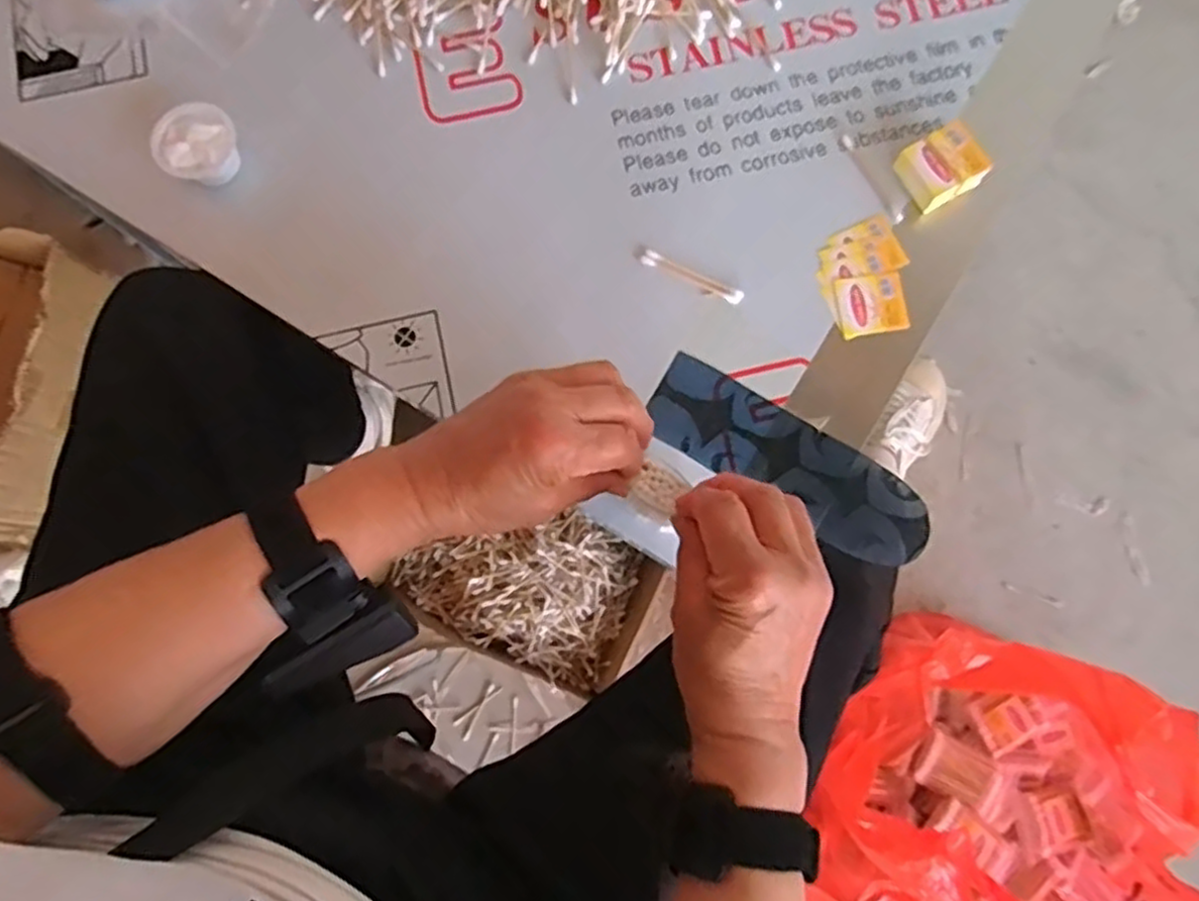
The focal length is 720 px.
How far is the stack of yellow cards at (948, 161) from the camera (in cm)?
48.1
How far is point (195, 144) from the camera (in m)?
0.475
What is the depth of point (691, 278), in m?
0.484
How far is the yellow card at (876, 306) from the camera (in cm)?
47.9
